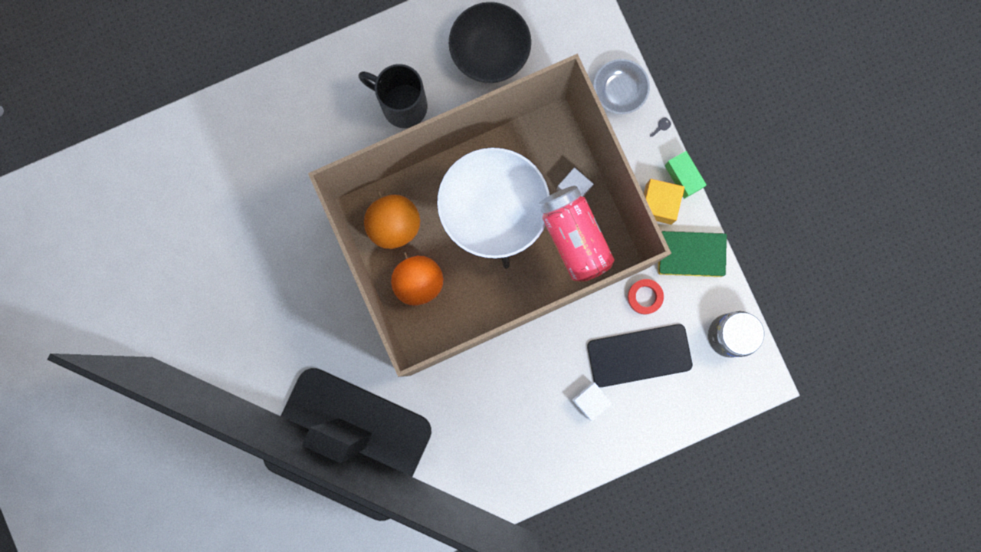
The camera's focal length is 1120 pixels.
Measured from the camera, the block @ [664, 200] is 1.7 m away.
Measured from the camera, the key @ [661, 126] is 1.7 m away.
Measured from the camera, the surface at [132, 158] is 1.7 m away.
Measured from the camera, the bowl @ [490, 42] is 1.7 m away.
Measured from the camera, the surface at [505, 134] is 1.7 m away.
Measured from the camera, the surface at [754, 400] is 1.7 m away.
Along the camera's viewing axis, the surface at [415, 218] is 1.7 m out.
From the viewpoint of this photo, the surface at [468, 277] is 1.7 m away.
